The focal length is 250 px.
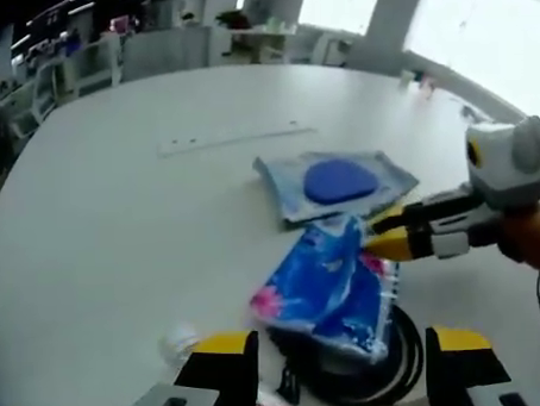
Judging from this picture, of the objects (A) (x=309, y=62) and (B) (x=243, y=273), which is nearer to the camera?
(B) (x=243, y=273)

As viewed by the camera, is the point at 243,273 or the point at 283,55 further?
the point at 283,55

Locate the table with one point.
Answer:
(86, 205)

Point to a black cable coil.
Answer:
(377, 372)

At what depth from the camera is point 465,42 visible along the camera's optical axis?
1.451 metres

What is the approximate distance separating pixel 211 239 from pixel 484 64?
2.510 meters

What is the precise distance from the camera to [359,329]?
0.159m

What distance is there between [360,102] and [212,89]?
0.421 m

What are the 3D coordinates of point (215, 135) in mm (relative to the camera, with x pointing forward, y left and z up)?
(430, 99, 118)

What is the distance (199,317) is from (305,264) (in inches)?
4.29

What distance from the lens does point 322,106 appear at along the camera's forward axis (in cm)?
58.8

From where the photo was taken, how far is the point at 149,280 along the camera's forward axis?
219mm

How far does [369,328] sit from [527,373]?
23.2cm

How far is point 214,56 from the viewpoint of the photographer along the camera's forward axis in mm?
2574

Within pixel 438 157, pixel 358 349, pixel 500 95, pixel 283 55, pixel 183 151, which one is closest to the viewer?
pixel 358 349

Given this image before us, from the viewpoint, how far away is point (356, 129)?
507 mm

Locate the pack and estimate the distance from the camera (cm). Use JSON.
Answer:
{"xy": [330, 289], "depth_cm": 19.2}

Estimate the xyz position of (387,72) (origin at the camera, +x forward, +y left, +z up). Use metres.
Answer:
(2.371, -1.219, 1.528)

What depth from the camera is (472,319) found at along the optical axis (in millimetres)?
187

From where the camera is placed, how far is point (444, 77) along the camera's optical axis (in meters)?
1.785
